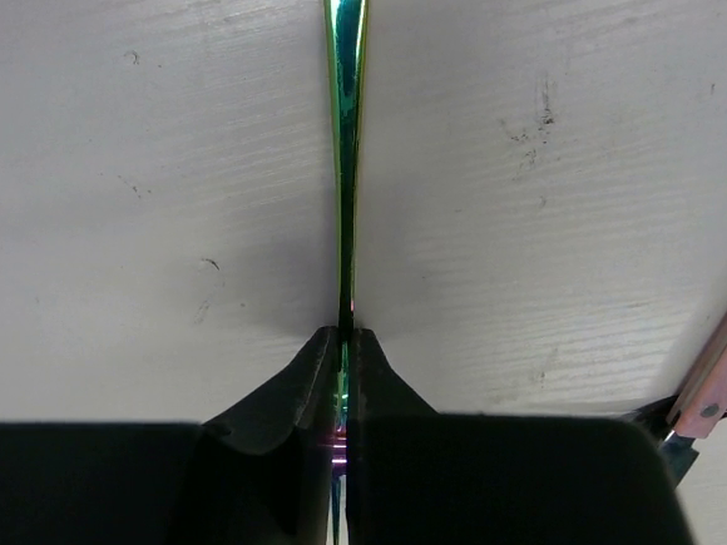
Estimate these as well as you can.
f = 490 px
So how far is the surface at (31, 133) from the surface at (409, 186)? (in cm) 9.4
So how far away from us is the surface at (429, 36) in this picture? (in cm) 11.3
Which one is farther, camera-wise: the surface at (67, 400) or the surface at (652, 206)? surface at (67, 400)
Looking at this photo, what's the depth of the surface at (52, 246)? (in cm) 13.3
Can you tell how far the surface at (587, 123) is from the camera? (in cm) 12.4
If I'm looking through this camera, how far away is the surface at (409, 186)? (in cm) 12.9
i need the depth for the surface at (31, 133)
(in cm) 11.9
